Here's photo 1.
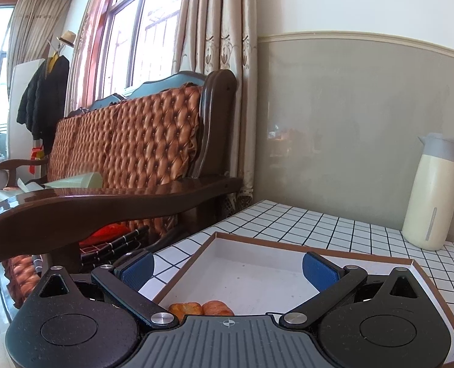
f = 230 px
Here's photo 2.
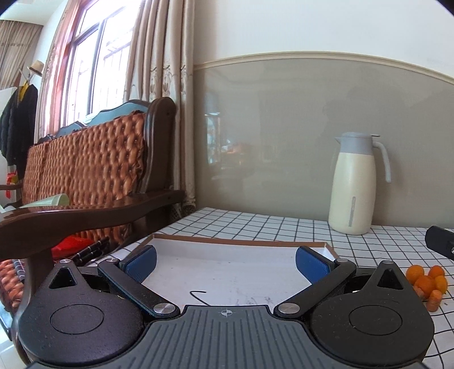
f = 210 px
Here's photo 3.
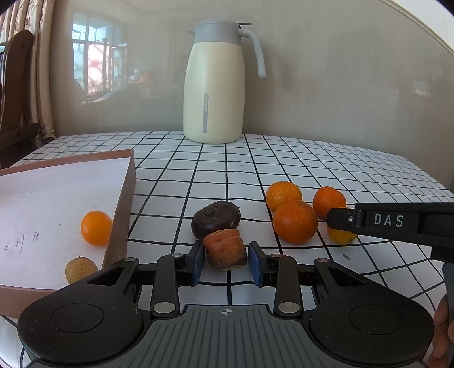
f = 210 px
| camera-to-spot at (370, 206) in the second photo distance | 47.7cm |
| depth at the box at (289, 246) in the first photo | 31.3cm |
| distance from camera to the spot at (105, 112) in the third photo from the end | 93.3cm |
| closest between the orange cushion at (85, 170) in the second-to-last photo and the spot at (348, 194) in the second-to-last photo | the spot at (348, 194) in the second-to-last photo |
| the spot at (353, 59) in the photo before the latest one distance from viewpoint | 50.7cm |
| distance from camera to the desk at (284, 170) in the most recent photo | 33.6cm |
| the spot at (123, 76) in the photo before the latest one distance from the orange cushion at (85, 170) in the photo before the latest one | 70.0cm |
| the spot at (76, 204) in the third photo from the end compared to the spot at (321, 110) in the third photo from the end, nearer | the spot at (76, 204) in the third photo from the end |
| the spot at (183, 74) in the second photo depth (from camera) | 69.0cm |
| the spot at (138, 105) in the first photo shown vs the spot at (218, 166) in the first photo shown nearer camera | the spot at (218, 166) in the first photo shown |
